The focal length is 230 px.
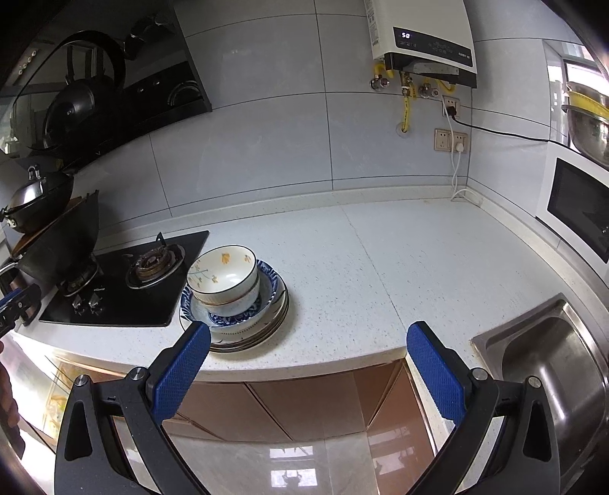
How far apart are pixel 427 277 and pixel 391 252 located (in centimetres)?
11.2

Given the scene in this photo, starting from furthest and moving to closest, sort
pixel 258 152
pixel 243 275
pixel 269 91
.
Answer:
1. pixel 258 152
2. pixel 269 91
3. pixel 243 275

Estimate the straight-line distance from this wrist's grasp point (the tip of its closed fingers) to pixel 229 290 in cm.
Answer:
20.8

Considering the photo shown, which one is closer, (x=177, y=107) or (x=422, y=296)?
(x=422, y=296)

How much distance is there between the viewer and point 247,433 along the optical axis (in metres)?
0.627

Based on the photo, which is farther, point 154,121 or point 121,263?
point 121,263

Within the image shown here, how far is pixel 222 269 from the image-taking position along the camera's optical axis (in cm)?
39.7

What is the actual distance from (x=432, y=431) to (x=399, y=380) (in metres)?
0.164

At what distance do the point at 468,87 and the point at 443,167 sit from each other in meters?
0.366

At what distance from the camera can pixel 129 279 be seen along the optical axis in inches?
20.67

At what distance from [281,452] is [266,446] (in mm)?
75

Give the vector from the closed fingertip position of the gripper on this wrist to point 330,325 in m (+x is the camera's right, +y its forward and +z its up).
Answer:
(0.041, 0.248, -0.078)

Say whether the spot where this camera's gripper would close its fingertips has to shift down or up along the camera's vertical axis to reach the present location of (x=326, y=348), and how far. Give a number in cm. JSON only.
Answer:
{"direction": "down", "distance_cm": 10.6}

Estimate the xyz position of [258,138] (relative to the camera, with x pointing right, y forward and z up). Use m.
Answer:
(-0.147, 0.643, 0.364)

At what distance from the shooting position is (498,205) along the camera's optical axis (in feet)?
2.001

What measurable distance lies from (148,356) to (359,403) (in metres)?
0.497

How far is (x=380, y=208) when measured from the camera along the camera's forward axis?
730mm

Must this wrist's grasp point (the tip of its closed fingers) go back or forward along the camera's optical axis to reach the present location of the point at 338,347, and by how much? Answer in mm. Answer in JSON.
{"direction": "forward", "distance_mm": 213}

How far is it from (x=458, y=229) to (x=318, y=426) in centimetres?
76.3

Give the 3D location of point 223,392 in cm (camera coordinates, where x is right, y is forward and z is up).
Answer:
(-16.7, 39.5, -27.4)

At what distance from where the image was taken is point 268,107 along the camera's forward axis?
0.589 metres

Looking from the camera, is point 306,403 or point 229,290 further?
point 306,403

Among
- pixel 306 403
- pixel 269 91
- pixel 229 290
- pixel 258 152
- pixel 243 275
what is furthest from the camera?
pixel 258 152

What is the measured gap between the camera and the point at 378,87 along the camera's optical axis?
1.788ft

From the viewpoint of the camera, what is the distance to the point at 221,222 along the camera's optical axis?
769 millimetres

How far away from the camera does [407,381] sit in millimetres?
347

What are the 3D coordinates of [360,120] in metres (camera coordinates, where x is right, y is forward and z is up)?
(0.173, 0.635, 0.435)
